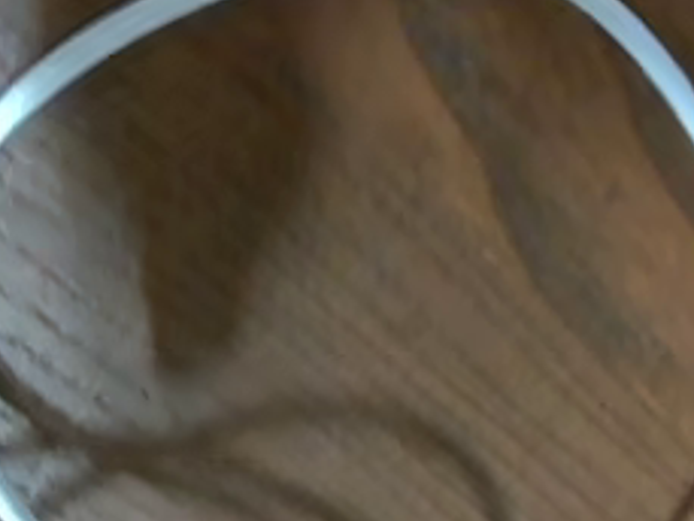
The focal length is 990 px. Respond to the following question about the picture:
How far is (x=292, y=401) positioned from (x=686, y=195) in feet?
0.18

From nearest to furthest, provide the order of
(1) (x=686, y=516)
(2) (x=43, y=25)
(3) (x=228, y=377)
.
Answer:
(2) (x=43, y=25) < (3) (x=228, y=377) < (1) (x=686, y=516)

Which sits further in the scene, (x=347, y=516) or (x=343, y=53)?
(x=347, y=516)

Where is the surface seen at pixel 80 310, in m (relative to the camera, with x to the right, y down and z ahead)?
(-0.029, 0.006, 0.110)

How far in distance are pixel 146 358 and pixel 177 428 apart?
0.01m

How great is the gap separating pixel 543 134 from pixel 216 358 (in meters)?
0.05

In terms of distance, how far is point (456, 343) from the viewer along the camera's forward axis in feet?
0.40

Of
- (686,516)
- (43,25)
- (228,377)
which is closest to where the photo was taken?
(43,25)

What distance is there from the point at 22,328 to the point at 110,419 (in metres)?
0.01

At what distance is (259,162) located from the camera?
0.11 meters

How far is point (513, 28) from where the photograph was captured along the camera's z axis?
0.10m

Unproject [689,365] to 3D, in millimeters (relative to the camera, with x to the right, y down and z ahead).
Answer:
(46, 14, 130)

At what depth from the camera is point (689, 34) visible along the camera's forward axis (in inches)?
4.29

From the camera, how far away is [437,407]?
0.12 m

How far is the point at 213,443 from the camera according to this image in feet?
0.40

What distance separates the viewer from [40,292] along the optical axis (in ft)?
0.36

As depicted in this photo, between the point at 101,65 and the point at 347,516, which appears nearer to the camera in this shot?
the point at 101,65

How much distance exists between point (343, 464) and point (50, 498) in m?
0.04

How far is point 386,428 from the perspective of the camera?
0.12m

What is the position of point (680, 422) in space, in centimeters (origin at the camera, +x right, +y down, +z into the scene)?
(4.7, 2.3, 13.4)

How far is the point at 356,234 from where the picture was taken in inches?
4.42

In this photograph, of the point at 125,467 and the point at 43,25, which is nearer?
the point at 43,25
